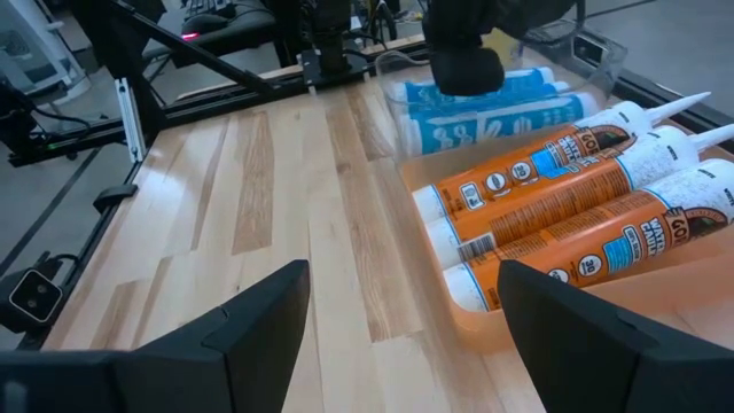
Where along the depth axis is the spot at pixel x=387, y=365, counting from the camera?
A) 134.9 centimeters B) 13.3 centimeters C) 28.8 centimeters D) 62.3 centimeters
C
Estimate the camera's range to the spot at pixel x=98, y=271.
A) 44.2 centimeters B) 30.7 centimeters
A
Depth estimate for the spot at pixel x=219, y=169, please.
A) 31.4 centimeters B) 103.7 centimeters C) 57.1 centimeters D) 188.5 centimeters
C
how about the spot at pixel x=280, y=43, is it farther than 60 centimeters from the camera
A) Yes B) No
A
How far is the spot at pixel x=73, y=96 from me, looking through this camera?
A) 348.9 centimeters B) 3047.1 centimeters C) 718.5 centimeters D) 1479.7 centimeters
A
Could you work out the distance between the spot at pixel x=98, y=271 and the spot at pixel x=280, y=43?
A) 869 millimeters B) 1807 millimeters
A
